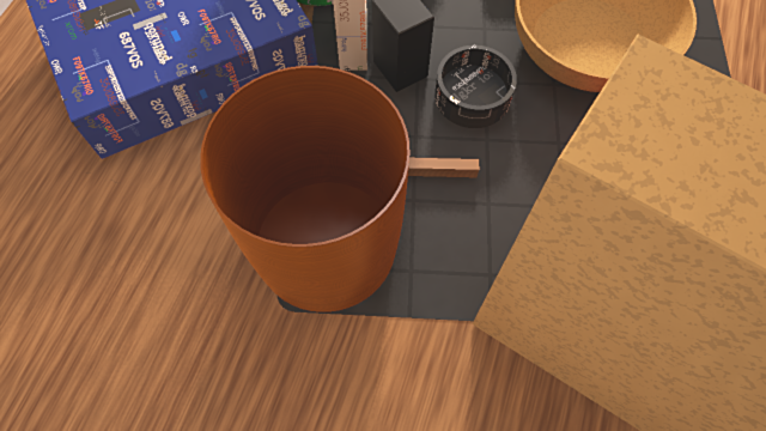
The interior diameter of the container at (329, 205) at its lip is 11 cm.
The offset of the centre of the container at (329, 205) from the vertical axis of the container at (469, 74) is 17 cm.
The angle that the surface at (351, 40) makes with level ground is 90 degrees.
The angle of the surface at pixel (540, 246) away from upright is 0 degrees.
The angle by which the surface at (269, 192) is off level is 86 degrees.
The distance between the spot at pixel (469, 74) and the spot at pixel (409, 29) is 8 cm.
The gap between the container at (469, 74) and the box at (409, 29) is 1 cm.
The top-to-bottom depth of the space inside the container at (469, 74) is 2 cm.
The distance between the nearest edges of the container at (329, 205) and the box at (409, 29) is 9 cm.
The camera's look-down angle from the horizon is 65 degrees.
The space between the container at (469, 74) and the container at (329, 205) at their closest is 9 cm.
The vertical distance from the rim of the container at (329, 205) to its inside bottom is 13 cm.
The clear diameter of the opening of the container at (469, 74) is 5 cm.
